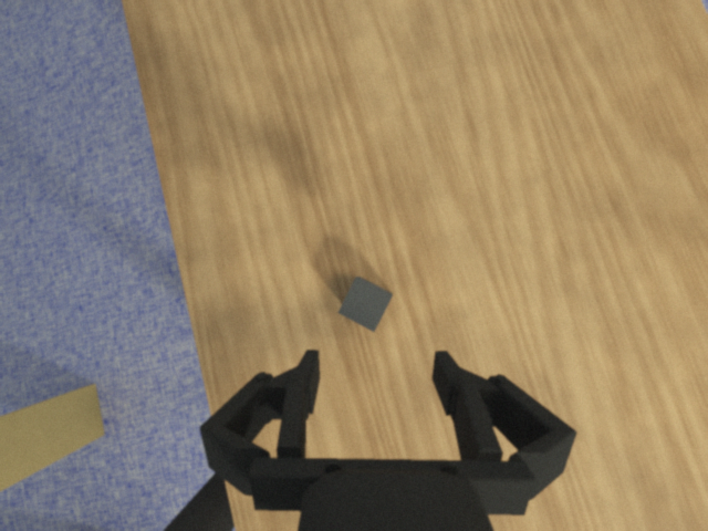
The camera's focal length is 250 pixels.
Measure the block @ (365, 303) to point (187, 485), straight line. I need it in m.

Approx. 1.477 m

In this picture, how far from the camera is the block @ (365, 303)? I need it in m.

Approx. 0.215 m

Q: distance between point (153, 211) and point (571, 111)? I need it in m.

Approx. 1.513 m

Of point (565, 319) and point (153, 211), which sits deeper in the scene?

Point (153, 211)

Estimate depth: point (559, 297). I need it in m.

Approx. 0.226 m

